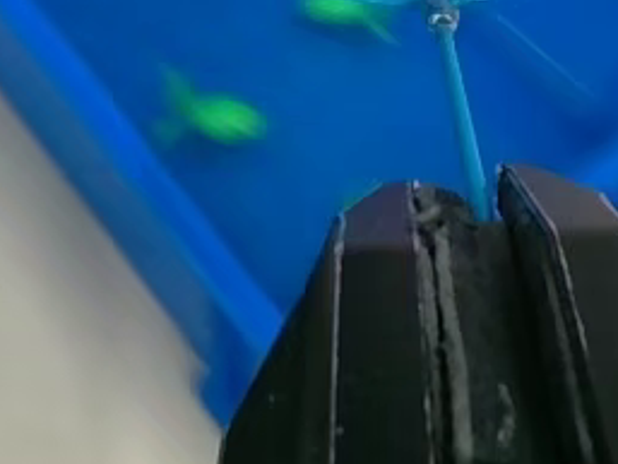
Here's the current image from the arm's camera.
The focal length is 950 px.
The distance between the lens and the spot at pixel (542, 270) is 2.7 inches.
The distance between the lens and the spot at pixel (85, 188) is 12.8 inches.
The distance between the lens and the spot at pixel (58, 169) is 13.3 inches.
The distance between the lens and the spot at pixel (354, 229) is 3.1 inches.
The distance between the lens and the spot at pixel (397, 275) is 2.8 inches.
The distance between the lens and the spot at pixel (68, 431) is 11.6 inches.
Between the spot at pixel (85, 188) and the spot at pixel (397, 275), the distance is 10.6 inches.
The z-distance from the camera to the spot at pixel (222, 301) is 9.9 inches.
